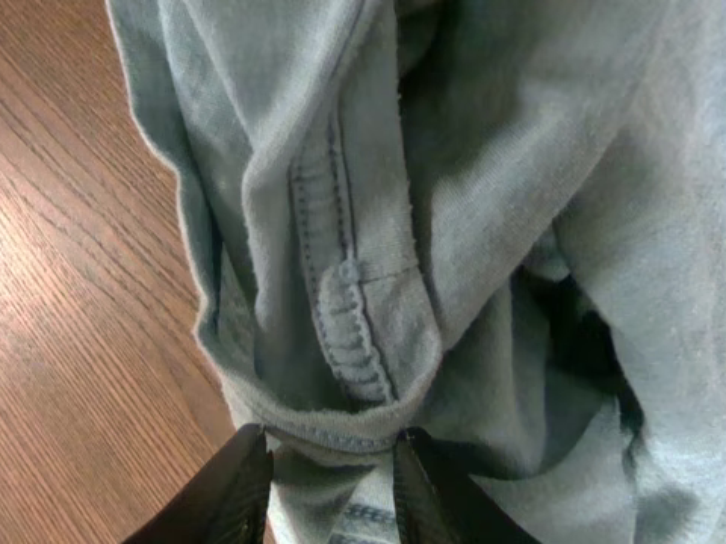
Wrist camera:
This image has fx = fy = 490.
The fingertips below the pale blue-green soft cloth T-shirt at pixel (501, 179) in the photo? Yes.
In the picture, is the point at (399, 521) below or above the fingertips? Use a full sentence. The point at (399, 521) appears below the fingertips in the picture.
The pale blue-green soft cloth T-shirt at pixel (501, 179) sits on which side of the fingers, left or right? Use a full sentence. In the photo, the pale blue-green soft cloth T-shirt at pixel (501, 179) is found to the right of the gripper.
